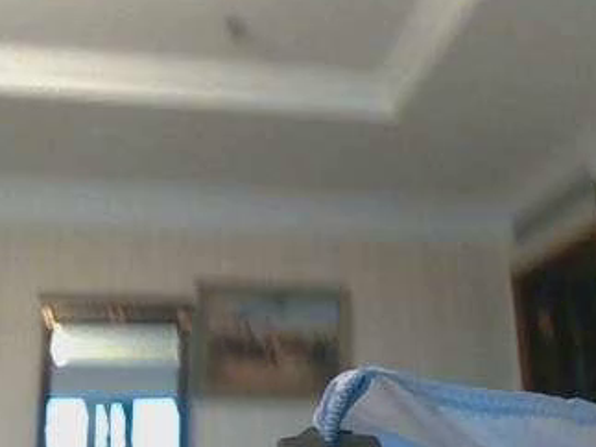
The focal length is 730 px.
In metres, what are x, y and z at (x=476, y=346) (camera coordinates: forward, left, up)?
(3.947, -0.975, -0.673)

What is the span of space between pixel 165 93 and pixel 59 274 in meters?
1.20

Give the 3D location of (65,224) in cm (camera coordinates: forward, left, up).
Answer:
(368.2, 118.3, -0.8)

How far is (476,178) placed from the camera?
4.03 m

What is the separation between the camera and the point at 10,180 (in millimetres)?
3684

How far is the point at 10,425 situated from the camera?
332.6 cm

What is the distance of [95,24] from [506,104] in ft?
5.78

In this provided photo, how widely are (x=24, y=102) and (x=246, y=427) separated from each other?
1827 millimetres

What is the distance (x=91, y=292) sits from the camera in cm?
356.5

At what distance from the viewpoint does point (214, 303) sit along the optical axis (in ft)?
12.19

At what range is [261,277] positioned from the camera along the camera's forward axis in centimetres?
381.2

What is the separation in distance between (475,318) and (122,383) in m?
1.92

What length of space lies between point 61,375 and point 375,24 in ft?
7.00

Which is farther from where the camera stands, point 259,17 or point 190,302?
point 190,302

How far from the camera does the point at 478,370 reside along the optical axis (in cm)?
390.6

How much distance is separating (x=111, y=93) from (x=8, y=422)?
1625 mm

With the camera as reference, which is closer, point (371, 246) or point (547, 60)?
point (547, 60)

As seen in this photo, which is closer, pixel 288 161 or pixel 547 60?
pixel 547 60

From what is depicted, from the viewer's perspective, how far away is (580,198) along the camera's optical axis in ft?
11.39

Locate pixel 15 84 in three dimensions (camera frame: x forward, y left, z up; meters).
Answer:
(2.837, 1.095, 0.537)

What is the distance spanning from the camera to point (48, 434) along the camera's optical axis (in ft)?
10.89
